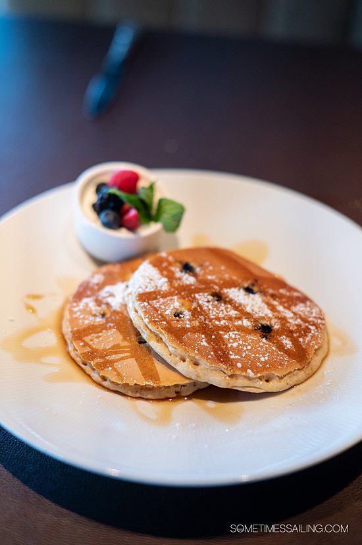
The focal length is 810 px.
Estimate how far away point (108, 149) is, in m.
0.63
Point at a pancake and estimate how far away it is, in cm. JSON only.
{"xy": [227, 319], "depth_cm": 44.0}
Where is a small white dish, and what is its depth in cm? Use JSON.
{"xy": [102, 234], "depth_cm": 50.3}
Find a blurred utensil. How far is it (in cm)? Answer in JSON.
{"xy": [111, 70], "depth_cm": 73.6}
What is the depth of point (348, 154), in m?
0.65
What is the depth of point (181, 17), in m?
0.93
